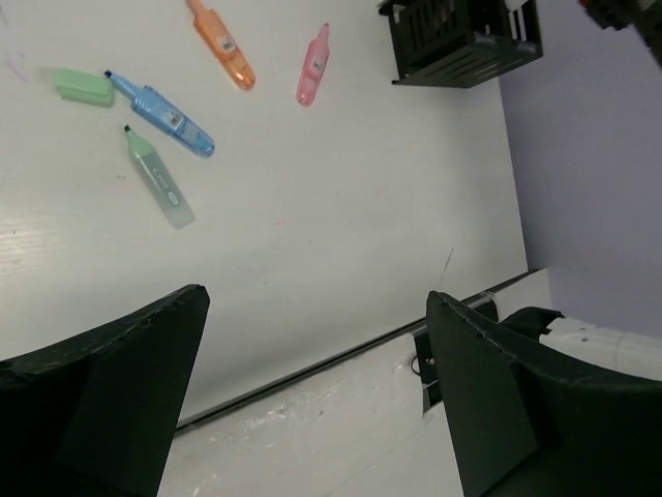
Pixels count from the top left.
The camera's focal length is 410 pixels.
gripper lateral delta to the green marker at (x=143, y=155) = 6.7 in to the left
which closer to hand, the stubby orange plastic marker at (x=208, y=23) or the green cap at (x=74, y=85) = The green cap
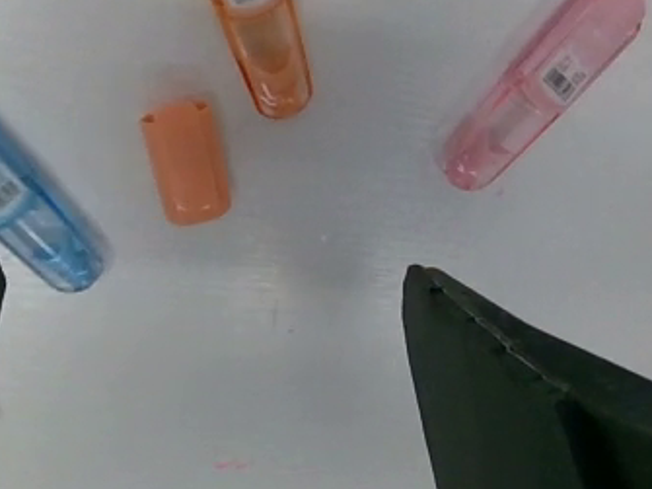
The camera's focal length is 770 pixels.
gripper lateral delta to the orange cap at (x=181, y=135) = 0.4 in to the left
